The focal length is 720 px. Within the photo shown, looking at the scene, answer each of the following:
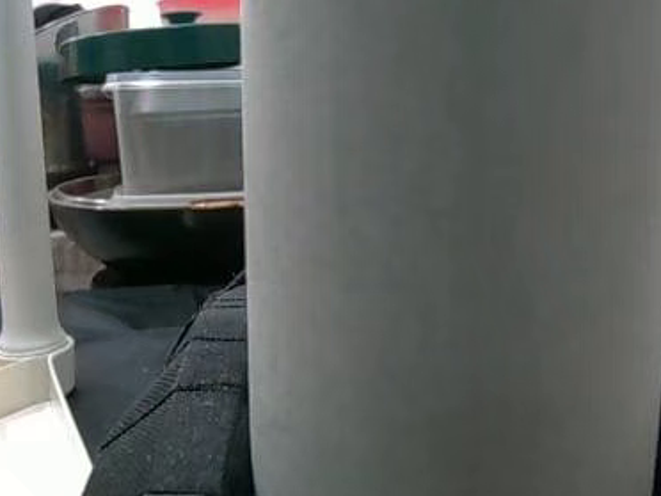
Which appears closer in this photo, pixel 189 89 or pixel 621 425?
pixel 621 425

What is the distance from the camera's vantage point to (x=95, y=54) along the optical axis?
0.832 m

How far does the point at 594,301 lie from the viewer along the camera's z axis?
5.5 centimetres

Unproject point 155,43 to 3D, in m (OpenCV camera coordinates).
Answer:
(-0.196, -0.231, 0.796)

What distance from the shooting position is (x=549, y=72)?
5.4 cm

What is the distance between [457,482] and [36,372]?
504 millimetres

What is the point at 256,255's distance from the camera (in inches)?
2.38

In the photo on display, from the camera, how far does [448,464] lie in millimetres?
55

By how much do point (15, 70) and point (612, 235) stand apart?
0.503 metres

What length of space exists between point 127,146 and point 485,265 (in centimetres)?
80.5

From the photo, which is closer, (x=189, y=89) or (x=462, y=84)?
(x=462, y=84)

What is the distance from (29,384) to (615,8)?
51.5 centimetres

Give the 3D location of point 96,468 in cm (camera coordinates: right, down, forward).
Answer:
(-2.0, 1.9, 6.4)

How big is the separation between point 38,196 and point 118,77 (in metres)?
0.323

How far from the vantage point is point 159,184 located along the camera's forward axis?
32.59 inches

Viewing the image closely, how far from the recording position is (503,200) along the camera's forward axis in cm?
5.4

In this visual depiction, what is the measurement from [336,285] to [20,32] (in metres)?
0.497

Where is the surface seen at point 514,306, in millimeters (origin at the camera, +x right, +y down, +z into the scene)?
(14, 4, 54)

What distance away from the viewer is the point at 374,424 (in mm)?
56

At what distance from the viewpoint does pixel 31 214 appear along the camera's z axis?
1.659 feet
